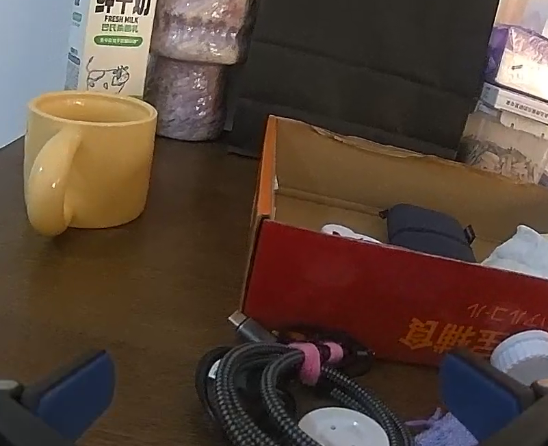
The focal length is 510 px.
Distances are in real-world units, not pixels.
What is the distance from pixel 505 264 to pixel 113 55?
409 millimetres

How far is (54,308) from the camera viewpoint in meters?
0.26

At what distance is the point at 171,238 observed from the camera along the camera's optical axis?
359 millimetres

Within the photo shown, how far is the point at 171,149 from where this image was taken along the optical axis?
538 mm

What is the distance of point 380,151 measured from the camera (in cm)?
45.5

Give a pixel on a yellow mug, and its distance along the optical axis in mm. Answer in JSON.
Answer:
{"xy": [87, 158], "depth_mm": 316}

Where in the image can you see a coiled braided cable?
[303,415]

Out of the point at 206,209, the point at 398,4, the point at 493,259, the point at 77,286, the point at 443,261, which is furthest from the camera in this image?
the point at 398,4

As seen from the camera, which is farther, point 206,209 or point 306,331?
point 206,209

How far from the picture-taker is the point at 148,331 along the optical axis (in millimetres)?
261

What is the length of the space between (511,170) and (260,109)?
306 millimetres

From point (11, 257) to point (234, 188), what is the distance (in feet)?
0.75

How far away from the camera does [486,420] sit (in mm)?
106

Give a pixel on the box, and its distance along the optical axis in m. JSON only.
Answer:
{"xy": [419, 292], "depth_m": 0.253}

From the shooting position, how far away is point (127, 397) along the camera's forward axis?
0.21 m

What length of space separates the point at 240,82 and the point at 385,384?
390 mm

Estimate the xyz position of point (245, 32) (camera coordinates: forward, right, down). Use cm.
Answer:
(53.8, -3.2, -21.1)

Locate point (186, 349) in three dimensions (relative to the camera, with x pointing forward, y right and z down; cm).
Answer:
(25.5, -4.5, 6.5)

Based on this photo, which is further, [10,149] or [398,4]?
[398,4]

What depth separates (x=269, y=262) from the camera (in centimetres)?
24.8
